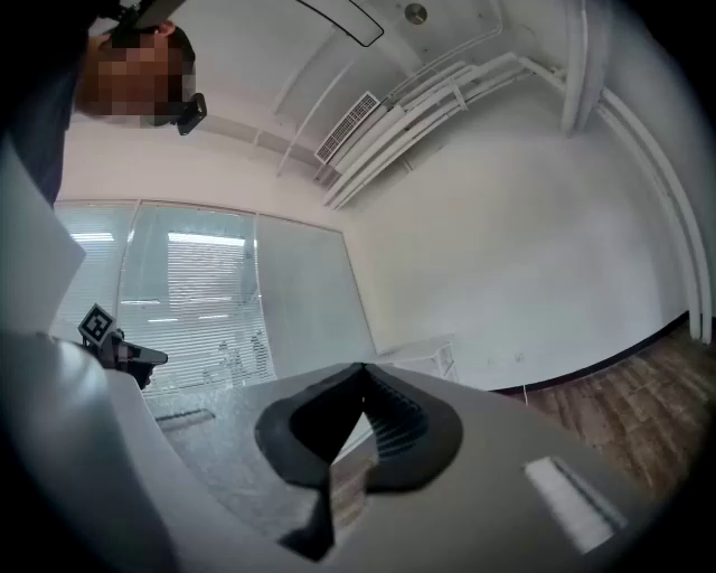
**is the spot at pixel (455, 264) closer than 53 cm to the camera
Format: JSON**
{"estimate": false}

**is the spot at pixel (467, 370) closer than 100 cm to the camera
Format: JSON**
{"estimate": false}

**is the spot at pixel (374, 336) closer than 400 cm to the camera
Format: JSON**
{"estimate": true}

